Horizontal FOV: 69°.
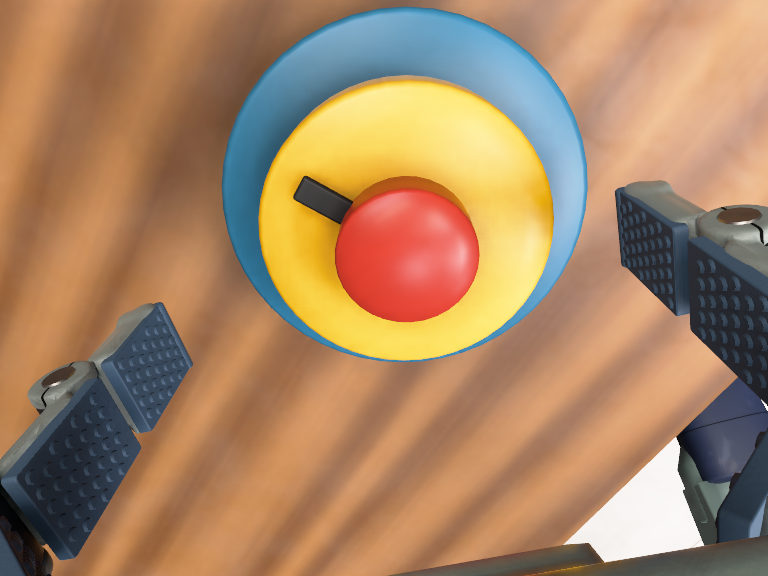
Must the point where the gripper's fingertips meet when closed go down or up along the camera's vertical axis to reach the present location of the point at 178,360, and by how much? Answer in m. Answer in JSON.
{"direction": "down", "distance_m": 0.025}

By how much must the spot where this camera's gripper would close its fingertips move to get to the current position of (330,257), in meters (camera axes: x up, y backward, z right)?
(0.008, -0.005, -0.018)

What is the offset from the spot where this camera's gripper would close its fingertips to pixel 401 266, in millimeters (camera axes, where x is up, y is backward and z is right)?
(4, 13, 4)

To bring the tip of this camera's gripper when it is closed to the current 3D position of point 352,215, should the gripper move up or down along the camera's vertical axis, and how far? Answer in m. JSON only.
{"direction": "up", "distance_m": 0.018}

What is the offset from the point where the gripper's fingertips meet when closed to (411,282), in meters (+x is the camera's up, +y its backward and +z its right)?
(0.000, 0.011, 0.007)

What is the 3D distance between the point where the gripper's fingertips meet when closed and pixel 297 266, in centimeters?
3.0

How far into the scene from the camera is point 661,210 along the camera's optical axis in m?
0.135

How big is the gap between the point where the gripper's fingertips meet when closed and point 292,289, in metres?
0.033

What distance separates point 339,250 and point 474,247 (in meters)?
0.038

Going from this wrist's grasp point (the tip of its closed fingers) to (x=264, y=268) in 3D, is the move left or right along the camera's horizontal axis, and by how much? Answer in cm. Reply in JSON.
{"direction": "left", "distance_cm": 4.6}

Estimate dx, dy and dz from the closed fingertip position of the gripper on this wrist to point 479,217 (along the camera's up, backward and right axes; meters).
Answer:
(0.020, 0.001, 0.028)

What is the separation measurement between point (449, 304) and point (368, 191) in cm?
4.1

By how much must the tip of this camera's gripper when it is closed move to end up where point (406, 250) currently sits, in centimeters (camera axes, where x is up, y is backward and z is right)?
(0.9, 1.6, 0.5)

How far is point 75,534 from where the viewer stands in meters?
0.118

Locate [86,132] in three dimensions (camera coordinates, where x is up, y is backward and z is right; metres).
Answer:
(0.062, -0.223, -0.120)

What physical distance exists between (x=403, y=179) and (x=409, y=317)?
0.041 meters

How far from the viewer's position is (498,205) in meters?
0.167

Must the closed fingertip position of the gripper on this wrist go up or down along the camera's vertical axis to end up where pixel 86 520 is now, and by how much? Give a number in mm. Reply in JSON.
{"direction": "down", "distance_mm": 53}

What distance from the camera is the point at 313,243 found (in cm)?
17.3

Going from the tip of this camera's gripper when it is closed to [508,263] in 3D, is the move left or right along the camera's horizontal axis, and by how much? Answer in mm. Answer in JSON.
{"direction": "right", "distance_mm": 38}
